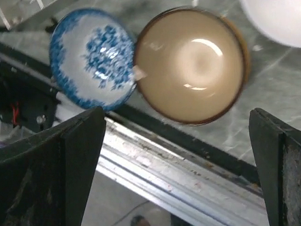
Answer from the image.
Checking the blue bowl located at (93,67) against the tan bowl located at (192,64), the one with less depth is the tan bowl.
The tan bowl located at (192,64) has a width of 4.3 inches.
